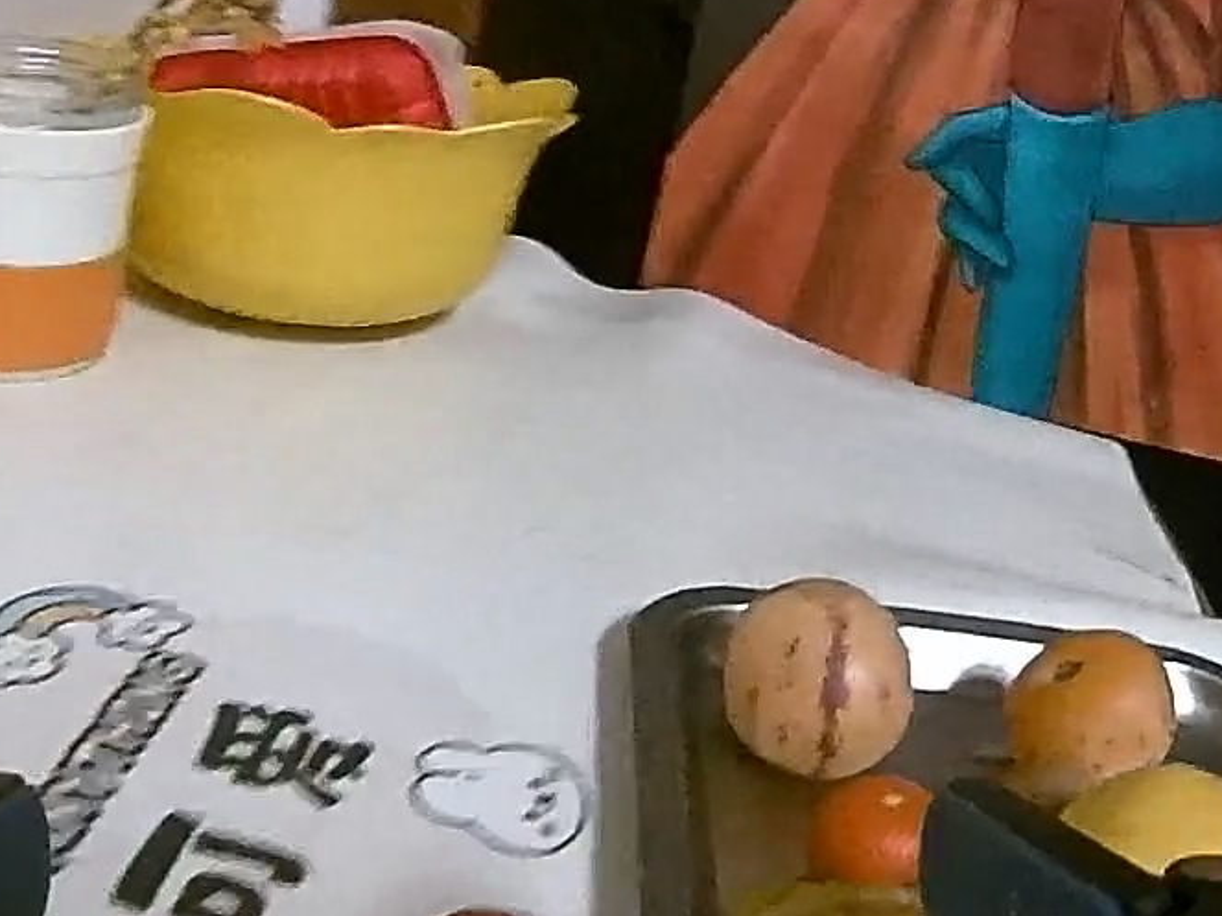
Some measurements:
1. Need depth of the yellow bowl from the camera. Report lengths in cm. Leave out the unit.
49.7
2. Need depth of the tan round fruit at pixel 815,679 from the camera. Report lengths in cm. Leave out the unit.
31.5
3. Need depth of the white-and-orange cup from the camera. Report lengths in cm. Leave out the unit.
41.9
